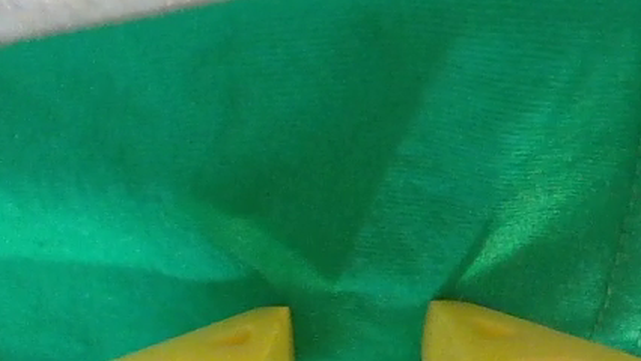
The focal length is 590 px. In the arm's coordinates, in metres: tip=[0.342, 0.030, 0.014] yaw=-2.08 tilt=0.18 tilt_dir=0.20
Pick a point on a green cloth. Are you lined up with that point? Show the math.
Green cloth: pixel (584, 146)
Where the gripper would land: (363, 331)
Offset right in the image ≈ 0.031 m
Offset up in the image ≈ 0.032 m
Image right, in the arm's axes = (cos(yaw), sin(yaw)) = (cos(-2.08), sin(-2.08)) = (-0.487, -0.873)
Image up, in the arm's axes = (-sin(yaw), cos(yaw)) = (0.873, -0.487)
Move = offset right × image right + offset up × image up = 0.031 × (-0.487, -0.873) + 0.032 × (0.873, -0.487) = (0.013, -0.043) m
New position = tip + move = (0.342, 0.030) + (0.013, -0.043) = (0.355, -0.013) m
Length of the move = √(0.013² + (-0.043)²) = 0.045 m
Lined up (within 0.02 m)? 0.045 ≥ 0.02, so no
